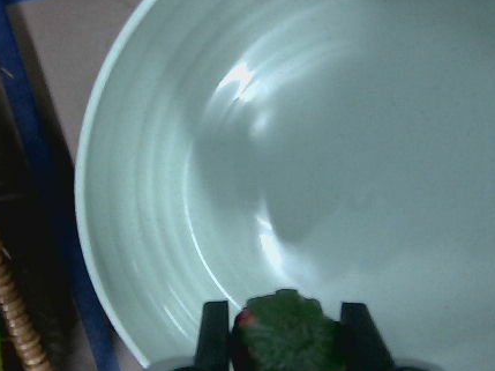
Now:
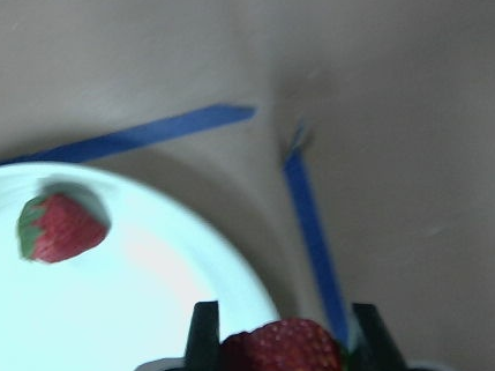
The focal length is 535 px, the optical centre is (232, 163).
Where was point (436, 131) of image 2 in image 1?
out of view
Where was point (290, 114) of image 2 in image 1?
out of view
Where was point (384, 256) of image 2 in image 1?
out of view
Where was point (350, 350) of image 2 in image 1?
on the gripper
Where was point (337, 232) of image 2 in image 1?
out of view
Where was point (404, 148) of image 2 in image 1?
out of view
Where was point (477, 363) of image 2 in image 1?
out of view
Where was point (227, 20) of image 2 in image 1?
out of view
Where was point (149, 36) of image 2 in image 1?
out of view
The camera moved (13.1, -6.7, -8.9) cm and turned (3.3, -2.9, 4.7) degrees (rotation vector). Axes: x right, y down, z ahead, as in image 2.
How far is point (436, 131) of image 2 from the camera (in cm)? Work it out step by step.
Same point in image 1: out of view, so can't triangulate
Depth by eye: about 21.9 cm
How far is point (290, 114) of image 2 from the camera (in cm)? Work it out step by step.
Same point in image 1: out of view, so can't triangulate
Depth by eye: about 22.5 cm
